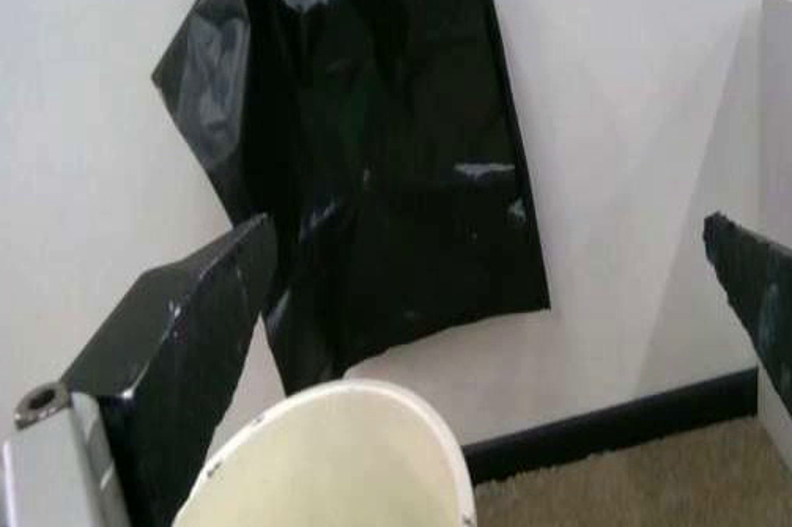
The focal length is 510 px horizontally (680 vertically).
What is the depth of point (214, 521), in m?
0.43
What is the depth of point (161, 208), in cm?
53.4
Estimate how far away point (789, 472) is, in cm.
57.7
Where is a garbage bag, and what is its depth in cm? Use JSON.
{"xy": [333, 81], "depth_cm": 43.3}
